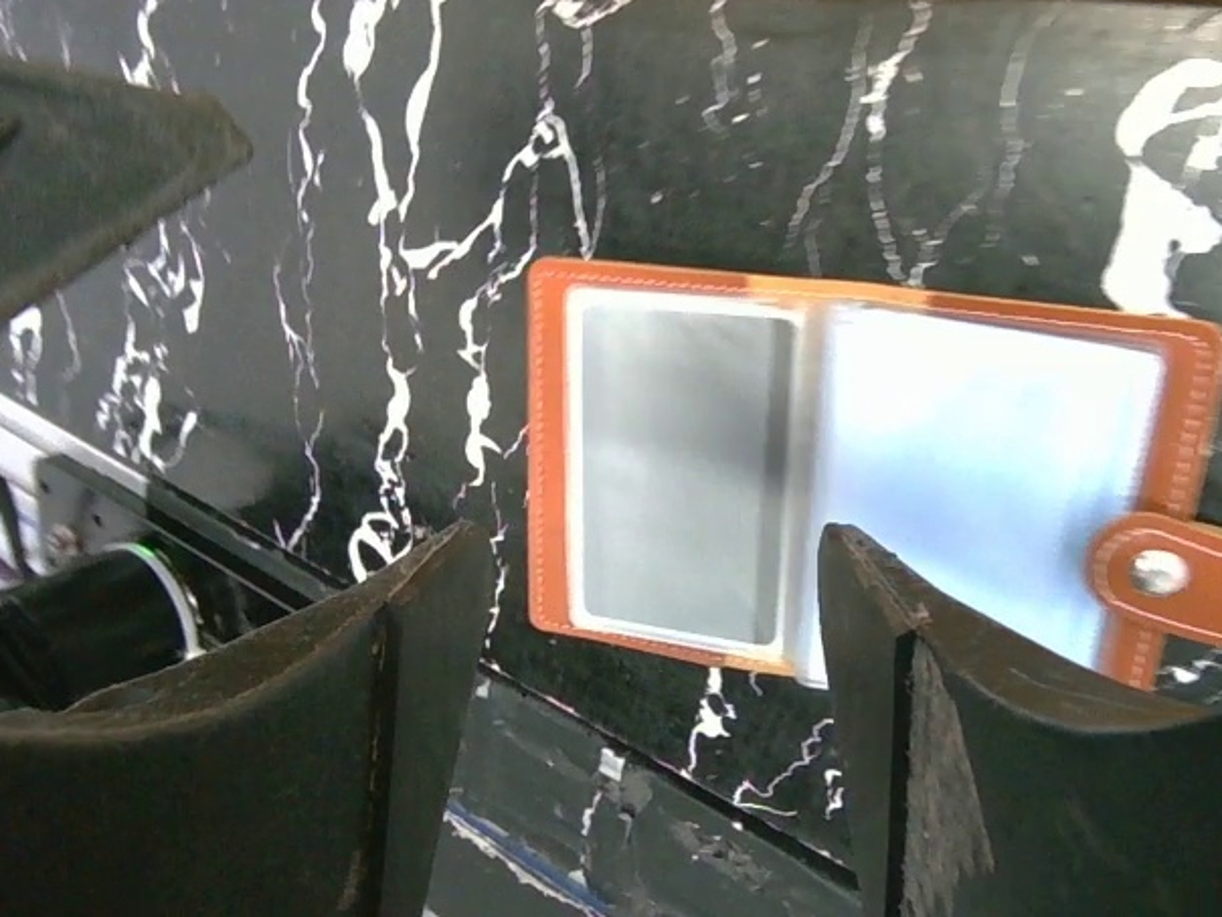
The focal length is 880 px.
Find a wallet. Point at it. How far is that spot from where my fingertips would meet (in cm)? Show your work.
Where the fingertips would meet: pixel (647, 544), depth ~ 14.9 cm
Wallet: pixel (765, 405), depth ~ 20.9 cm
Ahead = object depth - fingertip depth = 20.9 - 14.9 = 6.0 cm
Right of the fingertips ~ 2.5 cm
Down from the fingertips ~ -2.6 cm
Distance = sqrt(ahead**2 + right**2 + down**2) = sqrt(6.0**2 + 2.5**2 + (-2.6)**2) = 7.0 cm
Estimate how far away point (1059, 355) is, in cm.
17.6
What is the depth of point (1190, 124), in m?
0.166
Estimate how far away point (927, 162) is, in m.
0.190
